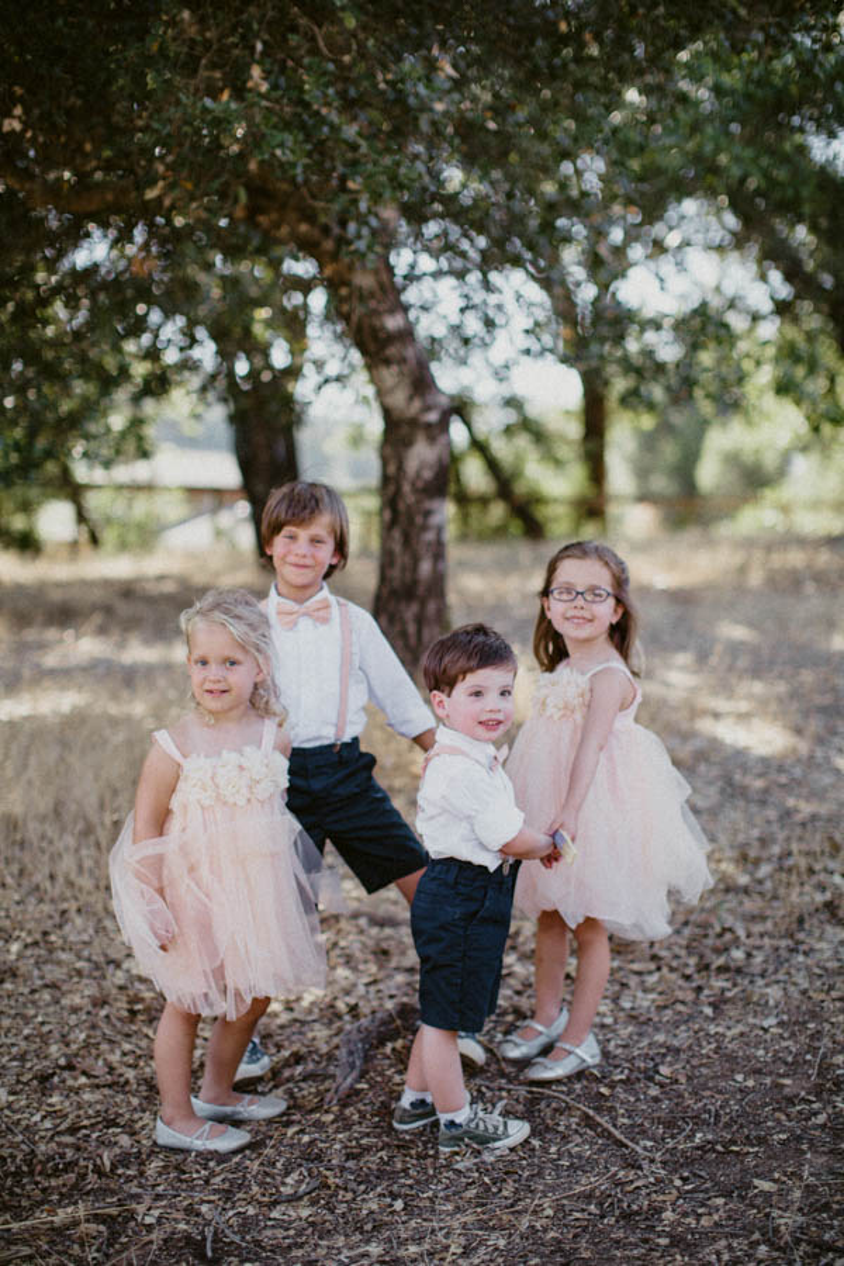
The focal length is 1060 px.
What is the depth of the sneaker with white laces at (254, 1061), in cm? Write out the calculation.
Edges: (257, 1039), (236, 1084)
Physical size ≈ 15.9 cm
Size in the image = √((257 - 236)² + (1084 - 1039)²) = 50 px
Distance = focal length × physical size / size in the image = 1060 × 15.9 / 50 = 337.1 cm
